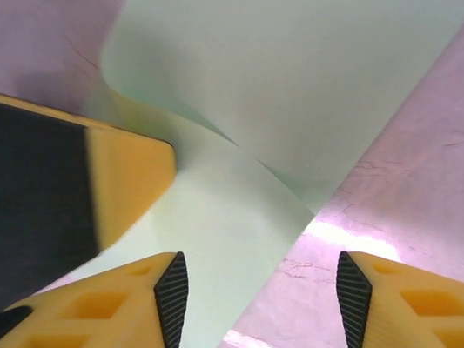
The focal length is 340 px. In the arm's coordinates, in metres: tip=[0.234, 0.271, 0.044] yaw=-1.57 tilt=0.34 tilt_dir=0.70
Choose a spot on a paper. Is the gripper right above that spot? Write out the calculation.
Paper: at (279, 43)
Where the gripper would land: (281, 217)
Error right in the image: about 0.000 m
Error up in the image: about 0.062 m
Image right, in the arm's axes = (cos(yaw), sin(yaw)) = (cos(-1.57), sin(-1.57)) = (0.001, -1.000)
Image up, in the arm's axes = (-sin(yaw), cos(yaw)) = (1.000, 0.001)
Move = error right * image right + error up * image up = 0.000 * (0.001, -1.000) + 0.062 * (1.000, 0.001) = (0.062, 0.000) m
Goal = tip + move = (0.234, 0.271) + (0.062, 0.000) = (0.296, 0.271) m
Distance to move = sqrt(0.062^2 + 0.000^2) = 0.062 m
Lined up (within 0.02 m)? 0.062 >= 0.02, so no
